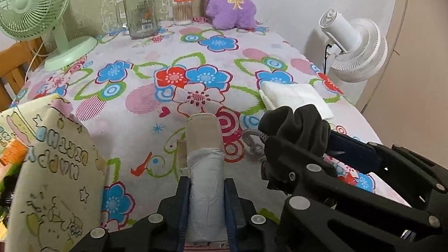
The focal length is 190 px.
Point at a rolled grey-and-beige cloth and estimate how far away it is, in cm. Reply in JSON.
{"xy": [204, 164], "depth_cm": 11.9}
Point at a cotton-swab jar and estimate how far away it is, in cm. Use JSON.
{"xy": [182, 11], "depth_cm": 43.5}
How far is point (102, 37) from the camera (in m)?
0.463
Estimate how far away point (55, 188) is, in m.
0.088
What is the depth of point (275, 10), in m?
0.543
